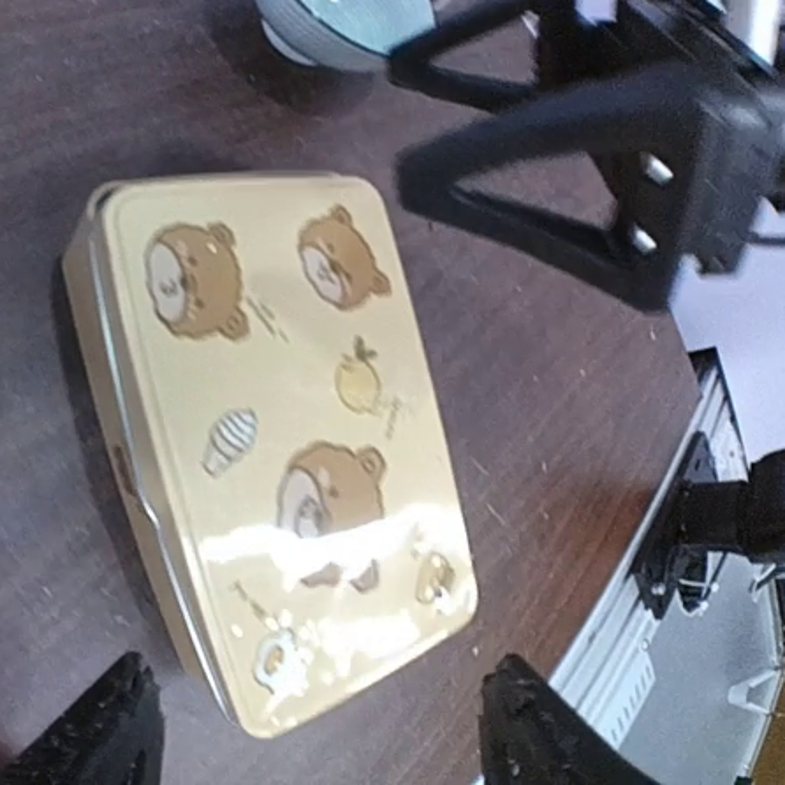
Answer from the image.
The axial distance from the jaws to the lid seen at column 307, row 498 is 105 millimetres.
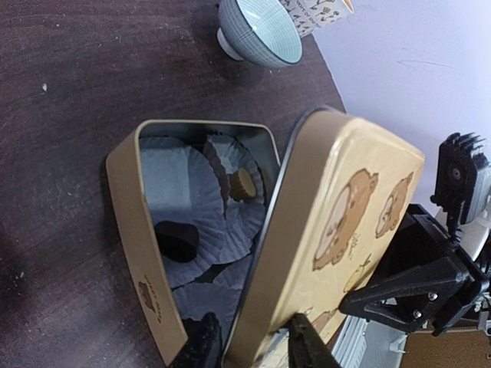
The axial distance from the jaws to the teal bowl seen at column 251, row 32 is 171 millimetres.
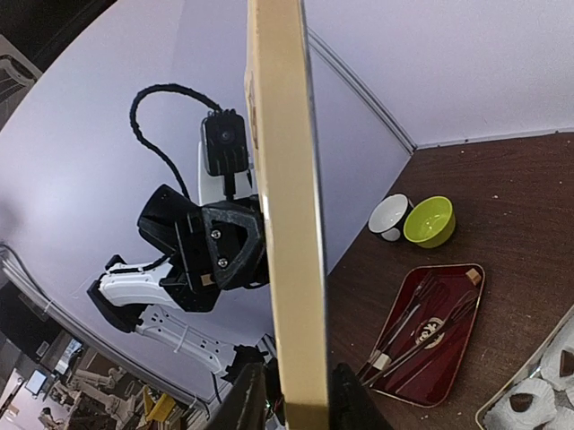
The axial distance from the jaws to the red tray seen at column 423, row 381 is 183 millimetres.
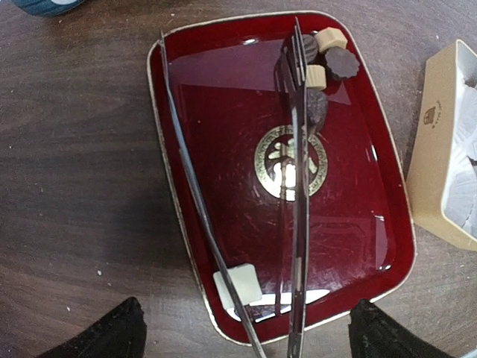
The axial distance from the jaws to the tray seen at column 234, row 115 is 121 millimetres.
